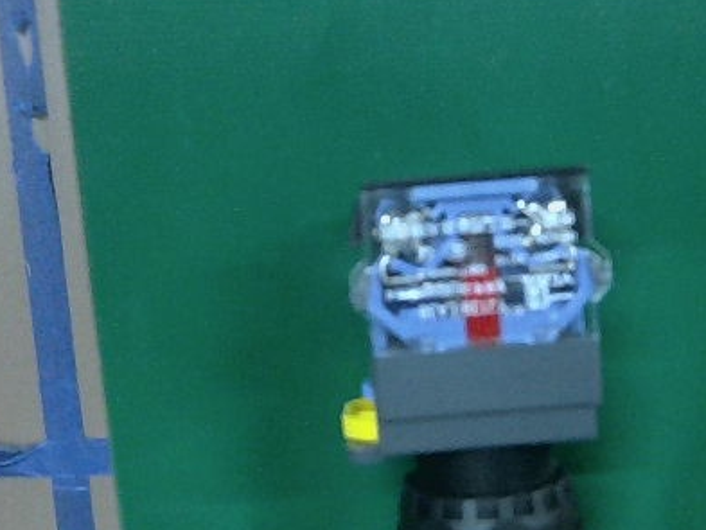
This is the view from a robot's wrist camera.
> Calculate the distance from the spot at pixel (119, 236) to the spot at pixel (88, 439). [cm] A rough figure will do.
10 cm
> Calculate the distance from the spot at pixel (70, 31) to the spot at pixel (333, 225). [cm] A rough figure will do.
5 cm
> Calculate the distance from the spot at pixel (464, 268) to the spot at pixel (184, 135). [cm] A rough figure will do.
5 cm
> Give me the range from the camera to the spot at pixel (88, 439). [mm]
It's roughly 221 mm from the lens.
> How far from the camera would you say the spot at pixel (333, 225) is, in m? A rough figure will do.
I'd estimate 0.14 m.
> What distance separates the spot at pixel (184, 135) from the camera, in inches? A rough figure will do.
Somewhere near 6 in.
